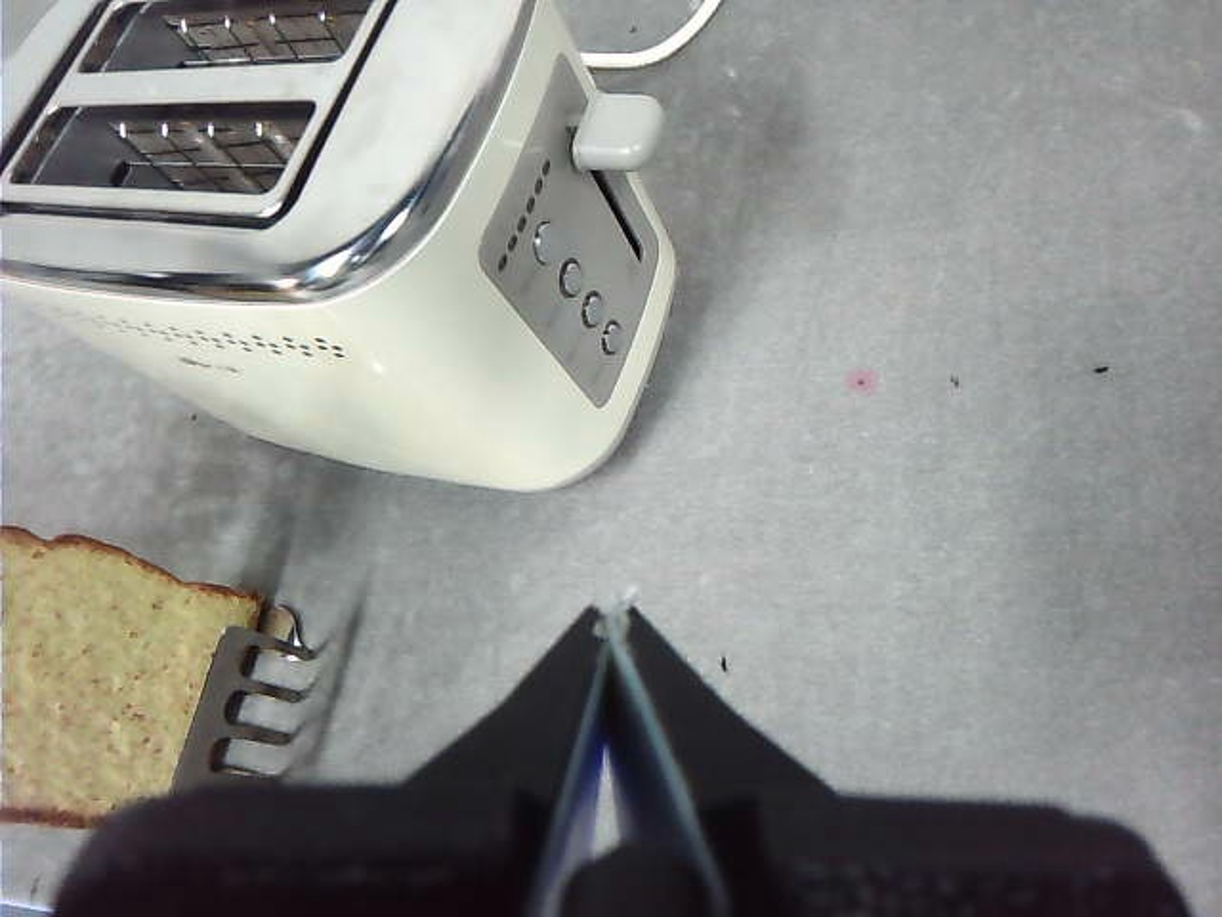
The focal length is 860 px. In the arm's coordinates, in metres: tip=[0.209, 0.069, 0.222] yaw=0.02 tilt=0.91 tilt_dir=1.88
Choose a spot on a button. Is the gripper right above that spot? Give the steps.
Button: at (592, 310)
Where the gripper would land: (826, 791)
Error right in the image ≈ -0.057 m
Error up in the image ≈ 0.162 m
Image right, in the arm's axes = (cos(yaw), sin(yaw)) = (cos(0.02), sin(0.02)) = (1.000, 0.020)
Image up, in the arm's axes = (-sin(yaw), cos(yaw)) = (-0.020, 1.000)
Move = error right * image right + error up * image up = -0.057 * (1.000, 0.020) + 0.162 * (-0.020, 1.000) = (-0.060, 0.161) m
Target = tip + move = (0.209, 0.069) + (-0.060, 0.161) = (0.149, 0.230) m
Length of the move = sqrt((-0.060)^2 + 0.161^2) = 0.172 m
Lined up (within 0.02 m)? 0.172 >= 0.02, so no
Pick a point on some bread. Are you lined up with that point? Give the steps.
Bread: at (107, 639)
Where the gripper would land: (826, 791)
Error right in the image ≈ -0.289 m
Error up in the image ≈ 0.064 m
Image right, in the arm's axes = (cos(yaw), sin(yaw)) = (cos(0.02), sin(0.02)) = (1.000, 0.020)
Image up, in the arm's axes = (-sin(yaw), cos(yaw)) = (-0.020, 1.000)
Move = error right * image right + error up * image up = -0.289 * (1.000, 0.020) + 0.064 * (-0.020, 1.000) = (-0.290, 0.058) m
Target = tip + move = (0.209, 0.069) + (-0.290, 0.058) = (-0.081, 0.127) m
Length of the move = sqrt((-0.290)^2 + 0.058^2) = 0.296 m
Lined up (within 0.02 m)? 0.296 >= 0.02, so no
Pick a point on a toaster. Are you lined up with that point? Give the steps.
Toaster: at (363, 224)
Where the gripper would land: (826, 791)
Error right in the image ≈ -0.087 m
Error up in the image ≈ 0.131 m
Image right, in the arm's axes = (cos(yaw), sin(yaw)) = (cos(0.02), sin(0.02)) = (1.000, 0.020)
Image up, in the arm's axes = (-sin(yaw), cos(yaw)) = (-0.020, 1.000)
Move = error right * image right + error up * image up = -0.087 * (1.000, 0.020) + 0.131 * (-0.020, 1.000) = (-0.090, 0.129) m
Target = tip + move = (0.209, 0.069) + (-0.090, 0.129) = (0.119, 0.198) m
Length of the move = sqrt((-0.090)^2 + 0.129^2) = 0.157 m
Lined up (within 0.02 m)? 0.157 >= 0.02, so no
